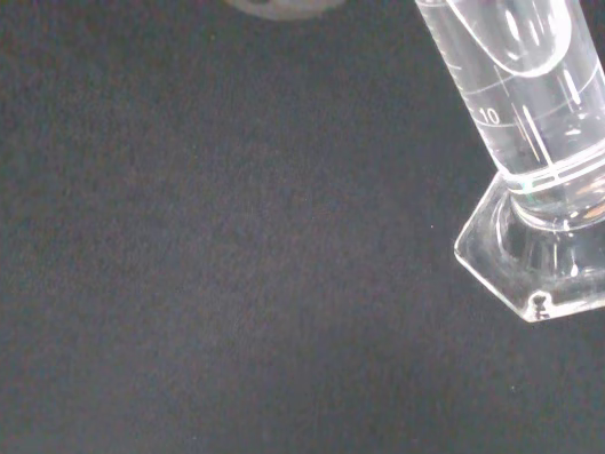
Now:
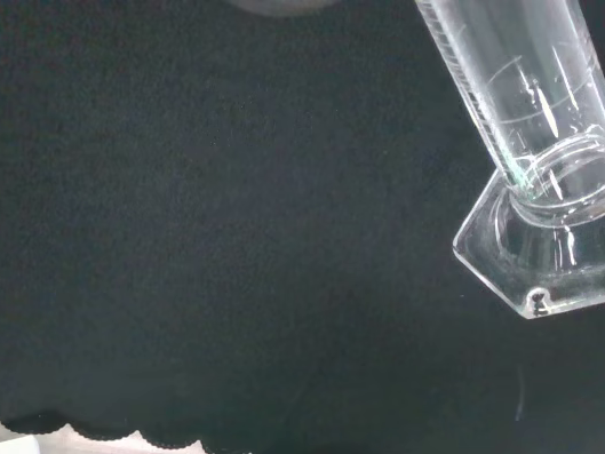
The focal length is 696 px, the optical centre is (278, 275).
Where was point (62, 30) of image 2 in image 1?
[104, 86]
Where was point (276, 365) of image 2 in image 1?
[306, 451]
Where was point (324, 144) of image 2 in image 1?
[367, 215]
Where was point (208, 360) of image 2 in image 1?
[233, 441]
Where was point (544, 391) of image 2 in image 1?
out of view
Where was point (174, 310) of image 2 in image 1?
[200, 383]
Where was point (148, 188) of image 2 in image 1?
[180, 251]
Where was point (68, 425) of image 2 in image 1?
out of view
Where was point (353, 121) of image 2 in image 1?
[399, 192]
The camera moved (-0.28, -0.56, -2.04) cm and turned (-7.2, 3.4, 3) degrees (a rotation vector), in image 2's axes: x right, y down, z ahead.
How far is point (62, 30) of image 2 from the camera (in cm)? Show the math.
Same point in image 1: (104, 86)
Lens distortion: small
With the camera's turn undone = (104, 86) rotated by (7.2, -3.4, -3) degrees = (38, -5)
Disparity in y = -5 − 30 = -35 px
Pixels from centre = -5 − 275 = -280 px
Depth = (focal length × move down − pixels from centre × move ahead) ÷ disparity = (696 × (-0.56) − (-280) × (-2.04)) ÷ (-35) = (-389.76 − 571.2) ÷ (-35) = -960.96 ÷ (-35) = 27.5 cm
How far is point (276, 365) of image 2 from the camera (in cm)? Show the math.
Same point in image 1: (306, 451)
Lens distortion: small
With the camera's turn undone = (306, 451) rotated by (7.2, -3.4, -3) degrees = (271, 360)
Disparity in x = 271 − 276 = -5 px, too small to triangulate
Estimated depth ≈ 39.1 cm
